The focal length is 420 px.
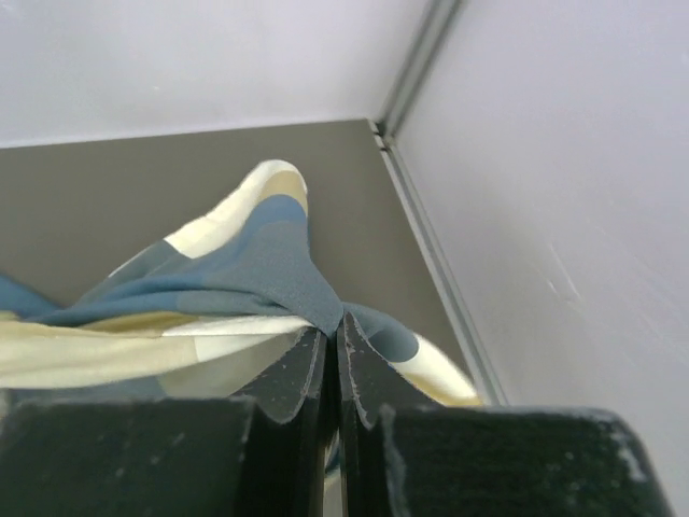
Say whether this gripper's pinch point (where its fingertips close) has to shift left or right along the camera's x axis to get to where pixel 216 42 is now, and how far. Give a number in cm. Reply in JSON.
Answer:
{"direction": "left", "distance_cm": 13.4}

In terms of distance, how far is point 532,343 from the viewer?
46.7 centimetres

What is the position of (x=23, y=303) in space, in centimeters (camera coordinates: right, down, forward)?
(-30.9, 3.9, 40.1)

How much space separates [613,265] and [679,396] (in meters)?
0.114

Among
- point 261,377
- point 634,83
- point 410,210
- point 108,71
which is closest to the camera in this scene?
point 261,377

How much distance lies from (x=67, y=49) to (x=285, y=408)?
49.0 centimetres

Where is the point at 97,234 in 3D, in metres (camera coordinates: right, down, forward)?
(-0.272, -0.031, 0.461)

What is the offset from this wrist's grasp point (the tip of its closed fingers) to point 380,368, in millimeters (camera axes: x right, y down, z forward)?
(12, 3, -56)

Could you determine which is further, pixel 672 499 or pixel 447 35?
pixel 447 35

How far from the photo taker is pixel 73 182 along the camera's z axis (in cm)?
48.1

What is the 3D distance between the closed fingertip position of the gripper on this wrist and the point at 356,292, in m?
0.356

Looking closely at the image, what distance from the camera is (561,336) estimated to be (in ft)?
1.406

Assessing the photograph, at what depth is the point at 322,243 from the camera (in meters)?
0.521

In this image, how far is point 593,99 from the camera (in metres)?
0.351

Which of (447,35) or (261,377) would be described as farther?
(447,35)

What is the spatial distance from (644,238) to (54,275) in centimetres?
55.1

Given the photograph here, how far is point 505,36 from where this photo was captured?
42.4 centimetres

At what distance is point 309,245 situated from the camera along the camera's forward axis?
51.6 centimetres

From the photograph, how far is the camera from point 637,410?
0.366 m

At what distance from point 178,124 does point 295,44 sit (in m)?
0.181

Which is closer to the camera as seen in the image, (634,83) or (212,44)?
(634,83)

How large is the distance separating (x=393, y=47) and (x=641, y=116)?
316 mm

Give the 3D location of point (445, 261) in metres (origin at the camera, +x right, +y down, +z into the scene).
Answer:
(0.137, -0.001, 0.575)

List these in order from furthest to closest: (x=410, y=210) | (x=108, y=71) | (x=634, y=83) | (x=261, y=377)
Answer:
(x=410, y=210)
(x=108, y=71)
(x=634, y=83)
(x=261, y=377)

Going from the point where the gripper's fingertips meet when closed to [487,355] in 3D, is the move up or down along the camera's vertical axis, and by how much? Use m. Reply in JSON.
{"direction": "down", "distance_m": 0.098}

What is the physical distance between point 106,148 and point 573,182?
52.0cm

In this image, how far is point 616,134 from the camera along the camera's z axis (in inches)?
13.32
